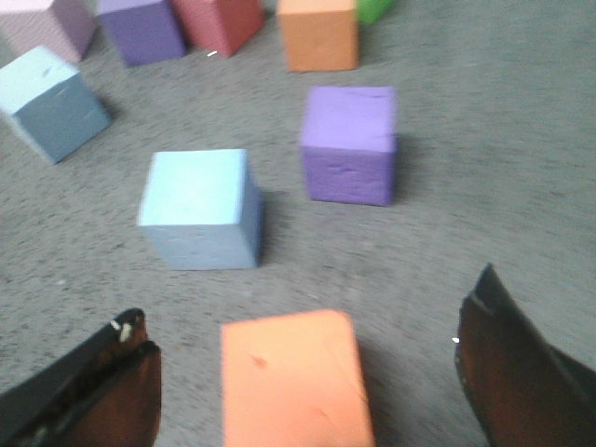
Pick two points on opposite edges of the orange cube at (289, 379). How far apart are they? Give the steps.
Actual size ~ 6.5 cm
Edge pixels: (222, 380), (362, 378)
Size in the image = sqrt((362 - 222)**2 + (380 - 378)**2) = 140 px
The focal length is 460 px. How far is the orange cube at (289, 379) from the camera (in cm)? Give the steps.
Depth = focal length * actual size / size in the image = 460 * 6.5 / 140 = 21.4 cm
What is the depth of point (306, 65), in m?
0.420
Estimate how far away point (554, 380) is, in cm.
7.6
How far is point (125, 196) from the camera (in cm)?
36.2
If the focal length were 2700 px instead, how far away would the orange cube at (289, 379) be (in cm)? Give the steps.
Depth = focal length * actual size / size in the image = 2700 * 6.5 / 140 = 125.4 cm
